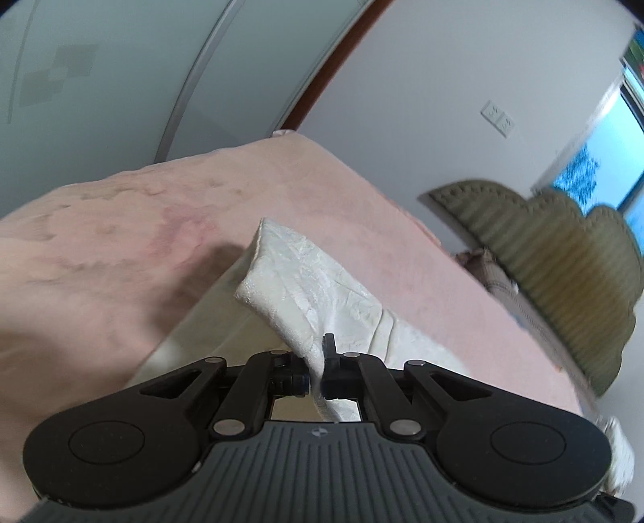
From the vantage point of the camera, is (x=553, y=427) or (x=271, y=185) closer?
(x=553, y=427)

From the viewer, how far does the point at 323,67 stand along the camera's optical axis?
3.876 feet

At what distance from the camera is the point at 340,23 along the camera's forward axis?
3.127 feet

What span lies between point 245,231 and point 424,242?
414 mm

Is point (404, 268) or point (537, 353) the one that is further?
point (537, 353)

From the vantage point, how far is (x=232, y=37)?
59.8cm

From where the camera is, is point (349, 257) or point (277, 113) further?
point (277, 113)

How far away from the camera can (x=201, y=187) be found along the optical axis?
282mm

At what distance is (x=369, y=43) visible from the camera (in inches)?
43.55

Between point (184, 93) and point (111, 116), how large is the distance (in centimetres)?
21.8

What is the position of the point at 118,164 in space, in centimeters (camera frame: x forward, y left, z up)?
(57.7, 48.9, 26.2)

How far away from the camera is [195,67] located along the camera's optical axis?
1.847 ft

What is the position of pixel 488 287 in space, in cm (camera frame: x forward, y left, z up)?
(107.2, -67.7, -6.3)

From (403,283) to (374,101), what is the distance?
1.16 m

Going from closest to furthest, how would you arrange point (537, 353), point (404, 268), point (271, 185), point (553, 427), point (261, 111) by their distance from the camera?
point (553, 427) → point (271, 185) → point (404, 268) → point (537, 353) → point (261, 111)

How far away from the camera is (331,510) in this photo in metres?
0.04

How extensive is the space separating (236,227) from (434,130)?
1.27 meters

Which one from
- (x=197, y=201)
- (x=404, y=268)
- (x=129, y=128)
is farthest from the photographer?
(x=129, y=128)

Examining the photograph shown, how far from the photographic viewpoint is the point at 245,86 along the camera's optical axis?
2.795 ft

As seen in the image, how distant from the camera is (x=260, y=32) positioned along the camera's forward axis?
0.67 m

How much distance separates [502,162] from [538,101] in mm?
389

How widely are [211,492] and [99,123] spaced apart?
682 millimetres

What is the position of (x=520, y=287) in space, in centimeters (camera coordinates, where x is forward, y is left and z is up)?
(134.0, -106.3, -7.9)
